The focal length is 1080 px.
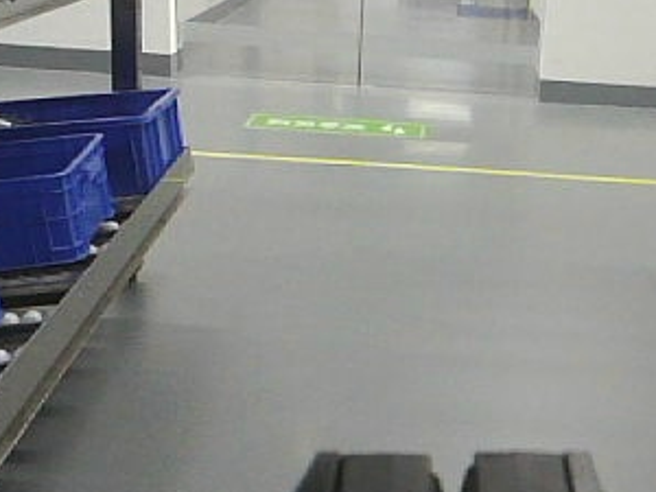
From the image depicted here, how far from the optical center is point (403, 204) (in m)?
3.497

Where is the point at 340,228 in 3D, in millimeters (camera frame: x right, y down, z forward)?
(40, -52, 3250)

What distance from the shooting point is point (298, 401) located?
218.3 cm

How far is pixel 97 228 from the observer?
80.81 inches

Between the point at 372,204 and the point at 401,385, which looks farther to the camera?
the point at 372,204

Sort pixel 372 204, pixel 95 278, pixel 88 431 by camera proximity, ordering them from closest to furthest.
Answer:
pixel 95 278 < pixel 88 431 < pixel 372 204

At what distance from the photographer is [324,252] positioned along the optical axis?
3.029 m

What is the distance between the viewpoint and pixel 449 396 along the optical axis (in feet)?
7.283

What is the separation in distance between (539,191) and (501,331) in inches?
50.72

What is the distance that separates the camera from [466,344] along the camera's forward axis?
2462 mm

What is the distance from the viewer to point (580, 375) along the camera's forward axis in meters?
2.322

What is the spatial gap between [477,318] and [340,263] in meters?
0.490

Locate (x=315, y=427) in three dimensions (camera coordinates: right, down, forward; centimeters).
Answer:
(-2.0, 34.9, 208.5)

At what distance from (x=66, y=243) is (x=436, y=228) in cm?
158.4

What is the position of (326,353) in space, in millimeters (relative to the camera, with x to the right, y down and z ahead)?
(1, 239, 2406)

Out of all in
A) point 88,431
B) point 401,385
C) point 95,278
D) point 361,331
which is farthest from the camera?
point 361,331

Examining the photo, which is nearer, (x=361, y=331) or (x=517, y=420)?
(x=517, y=420)

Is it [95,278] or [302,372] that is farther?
[302,372]

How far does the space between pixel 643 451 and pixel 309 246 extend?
1.309 metres

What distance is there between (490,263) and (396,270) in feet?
0.906

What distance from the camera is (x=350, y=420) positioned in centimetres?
210.8

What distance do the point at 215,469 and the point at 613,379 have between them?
90.9 centimetres

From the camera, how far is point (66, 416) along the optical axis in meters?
2.104
